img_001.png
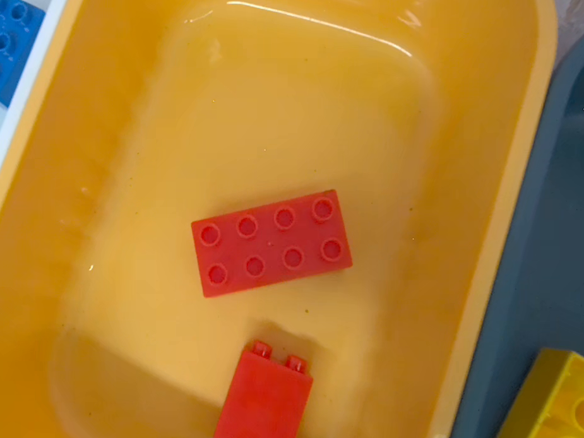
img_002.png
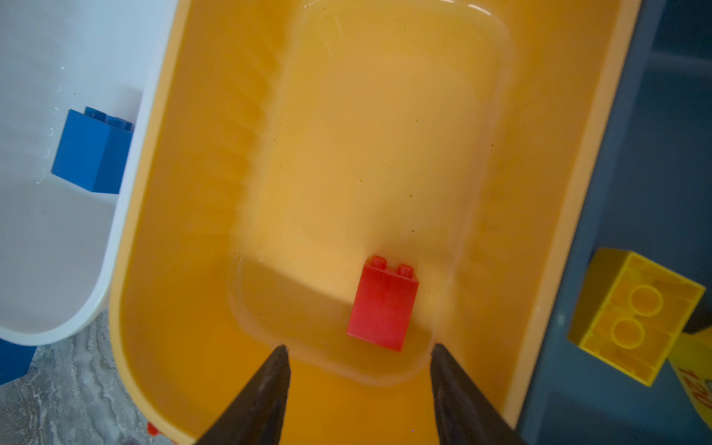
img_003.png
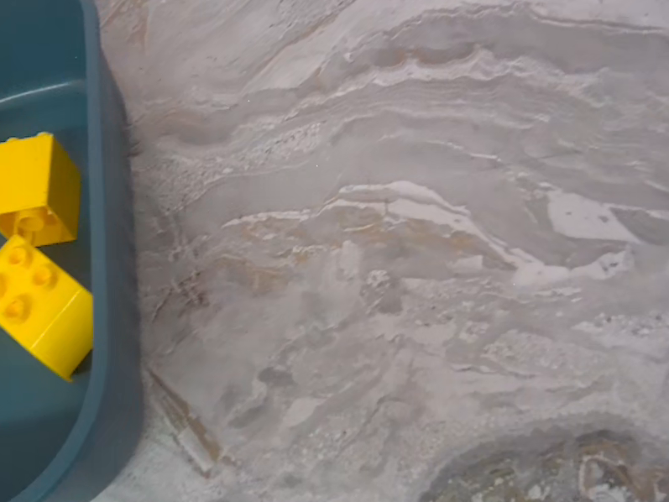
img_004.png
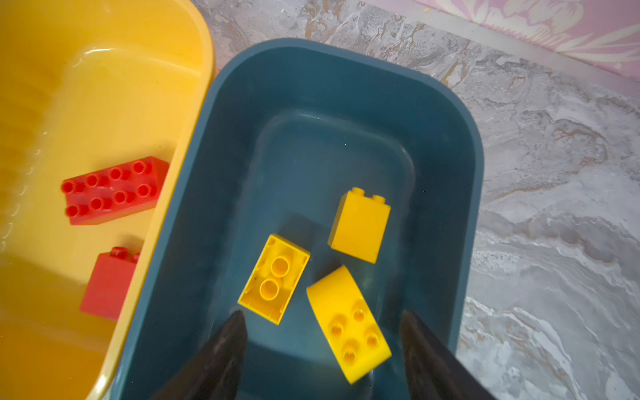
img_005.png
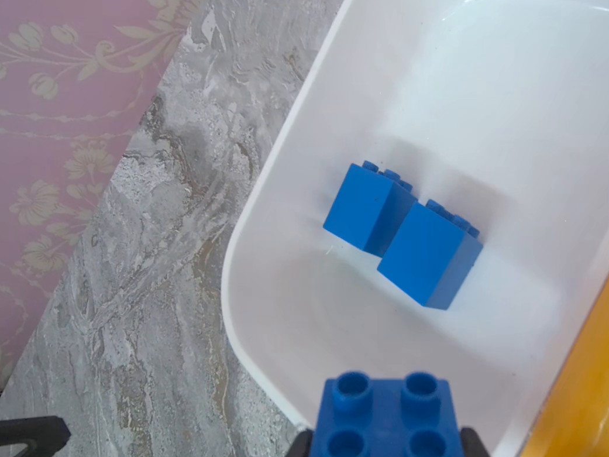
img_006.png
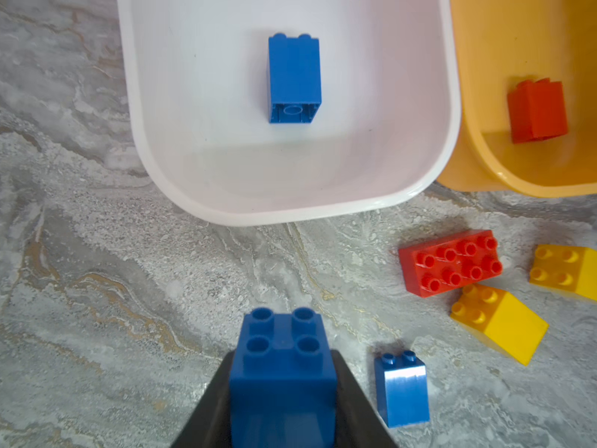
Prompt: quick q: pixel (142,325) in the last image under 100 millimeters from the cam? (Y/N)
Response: N.

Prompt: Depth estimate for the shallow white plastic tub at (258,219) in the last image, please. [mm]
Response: 118

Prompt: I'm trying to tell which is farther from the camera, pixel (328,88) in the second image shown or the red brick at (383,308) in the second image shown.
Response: pixel (328,88) in the second image shown

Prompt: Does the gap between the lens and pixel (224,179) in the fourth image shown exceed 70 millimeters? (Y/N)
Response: Y.

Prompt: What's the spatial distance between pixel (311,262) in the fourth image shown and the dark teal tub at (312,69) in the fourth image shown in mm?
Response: 131

